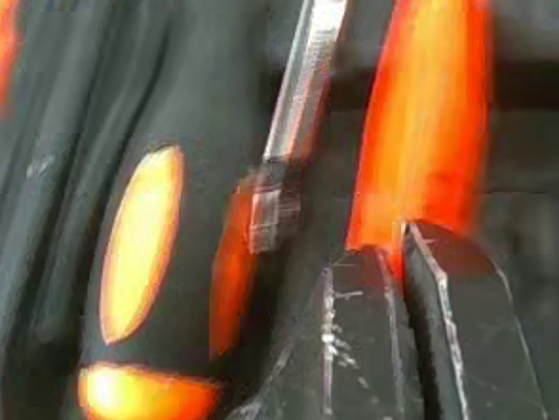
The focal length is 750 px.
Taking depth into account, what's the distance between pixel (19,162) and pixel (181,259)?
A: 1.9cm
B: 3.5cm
B

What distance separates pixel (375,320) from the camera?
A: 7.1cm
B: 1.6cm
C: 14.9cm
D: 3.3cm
A

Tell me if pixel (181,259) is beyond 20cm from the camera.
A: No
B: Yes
A

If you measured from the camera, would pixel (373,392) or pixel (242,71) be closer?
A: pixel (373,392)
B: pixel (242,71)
A

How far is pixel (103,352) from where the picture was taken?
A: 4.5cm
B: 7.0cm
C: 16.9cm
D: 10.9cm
D

